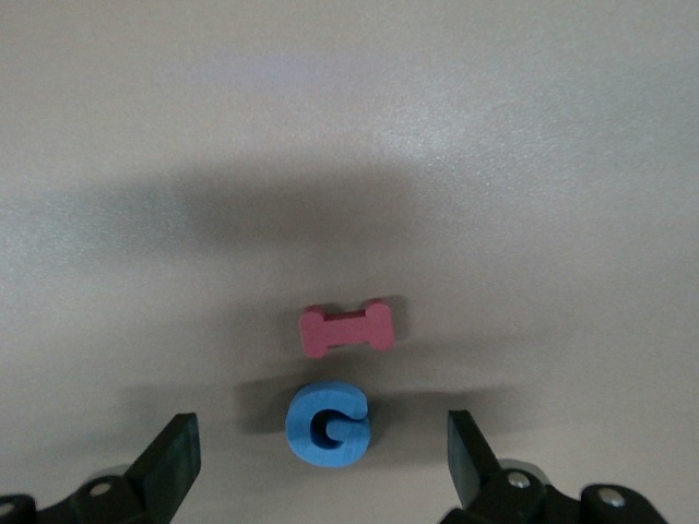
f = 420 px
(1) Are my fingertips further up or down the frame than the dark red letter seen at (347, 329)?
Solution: down
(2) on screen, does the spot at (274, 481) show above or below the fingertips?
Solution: below
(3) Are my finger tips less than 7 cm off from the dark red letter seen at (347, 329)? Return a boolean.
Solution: true
